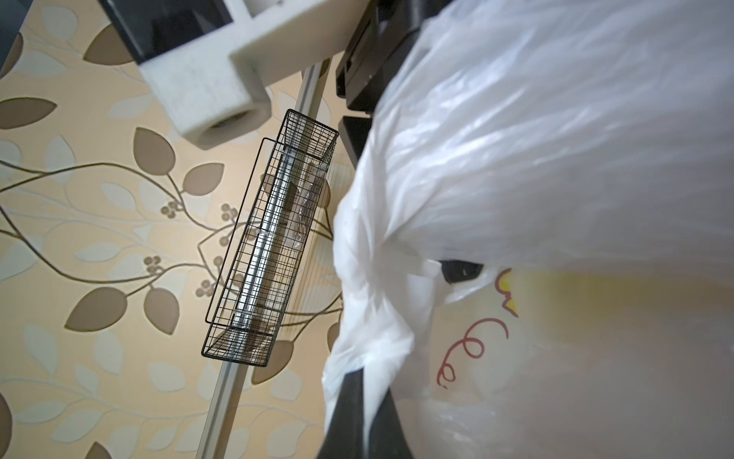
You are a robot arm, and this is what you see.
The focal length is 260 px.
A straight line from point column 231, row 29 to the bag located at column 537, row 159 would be 0.10 m long.
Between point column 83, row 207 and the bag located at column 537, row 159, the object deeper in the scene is point column 83, row 207.
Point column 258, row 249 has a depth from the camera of 0.52 m.
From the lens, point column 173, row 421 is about 0.47 m away.
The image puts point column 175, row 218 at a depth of 0.51 m.
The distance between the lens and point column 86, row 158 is 0.49 m.
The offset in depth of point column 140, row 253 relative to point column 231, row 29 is 0.41 m.
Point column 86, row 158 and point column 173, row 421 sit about 0.50 m from each other.
